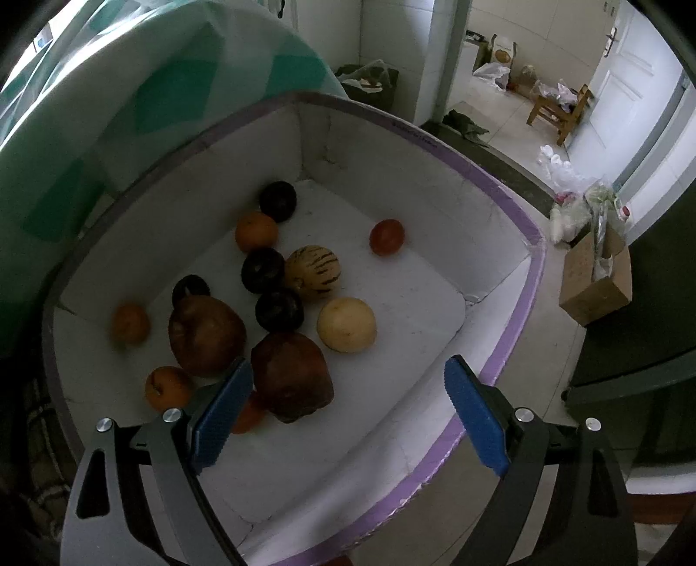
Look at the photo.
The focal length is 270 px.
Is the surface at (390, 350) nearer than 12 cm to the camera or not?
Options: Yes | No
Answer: No
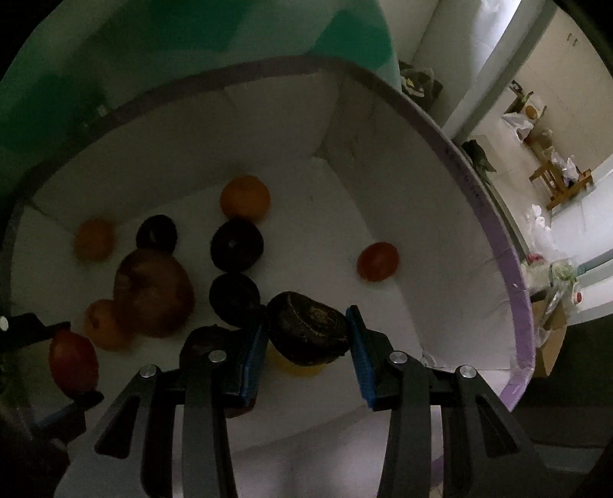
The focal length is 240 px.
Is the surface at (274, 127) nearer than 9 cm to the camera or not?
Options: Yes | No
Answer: No
